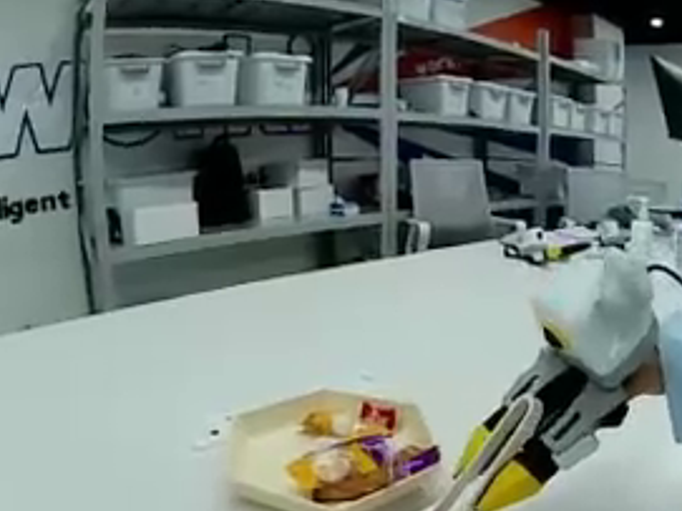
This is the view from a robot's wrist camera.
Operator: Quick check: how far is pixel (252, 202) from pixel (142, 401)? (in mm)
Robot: It's about 2142 mm.
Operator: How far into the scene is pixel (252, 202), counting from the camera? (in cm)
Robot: About 272.6 cm.
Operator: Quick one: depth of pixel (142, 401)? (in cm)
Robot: Around 64.3 cm.
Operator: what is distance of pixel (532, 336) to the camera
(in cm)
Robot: Pixel (532, 336) sits about 83.7 cm away.
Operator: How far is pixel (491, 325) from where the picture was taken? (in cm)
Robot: Estimated at 89.9 cm.
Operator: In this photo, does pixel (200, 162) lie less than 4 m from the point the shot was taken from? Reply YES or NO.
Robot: YES.
